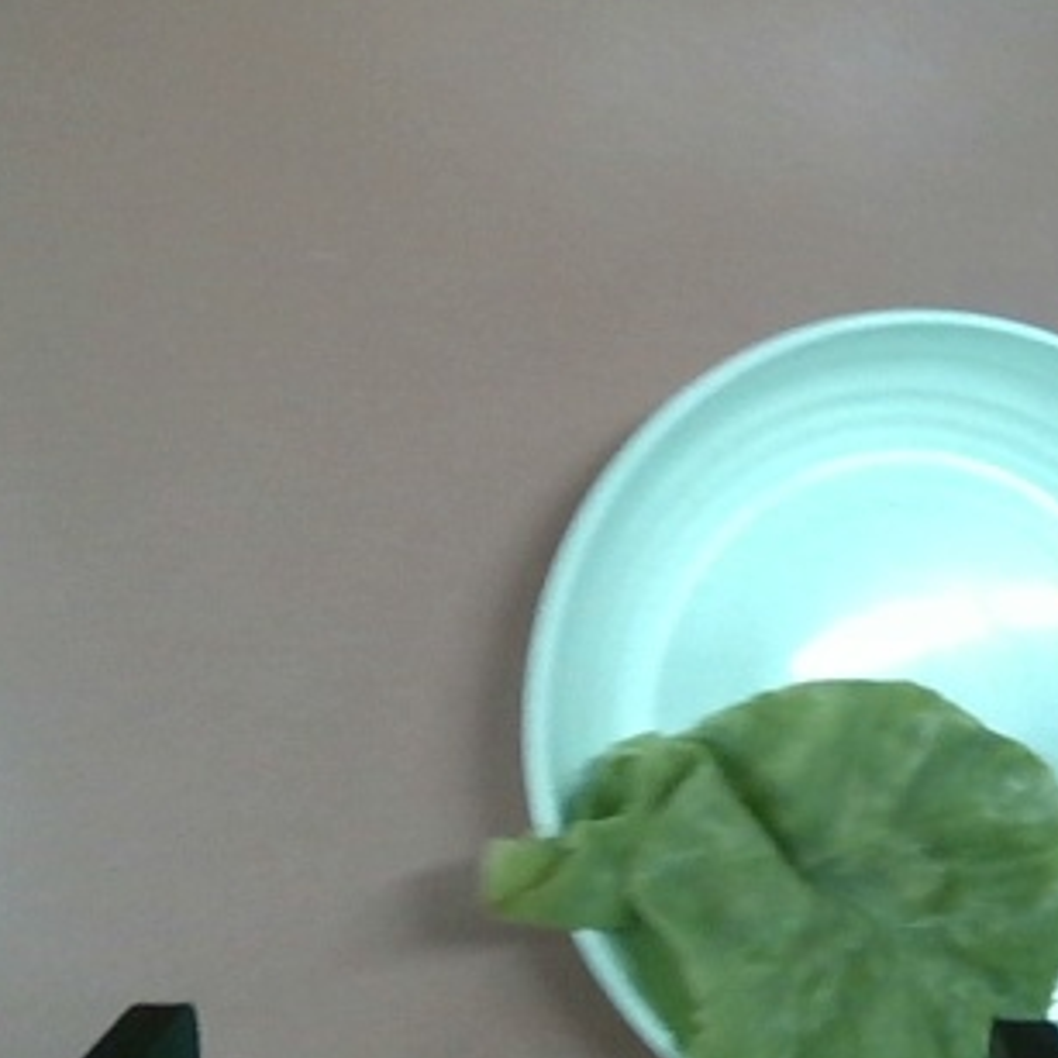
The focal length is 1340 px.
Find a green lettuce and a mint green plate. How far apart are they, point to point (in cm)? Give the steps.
Green lettuce: at (832, 873), depth ≈ 30.7 cm
Mint green plate: at (949, 501), depth ≈ 33.5 cm
Offset across the image ≈ 9.3 cm
Depth offset = 33.5 - 30.7 = 2.8 cm
Distance = √(offset across the image² + depth offset²) = √(9.3² + 2.8²) = 9.7 cm
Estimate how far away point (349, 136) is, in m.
0.33
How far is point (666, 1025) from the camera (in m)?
0.29
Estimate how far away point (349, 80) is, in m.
0.34
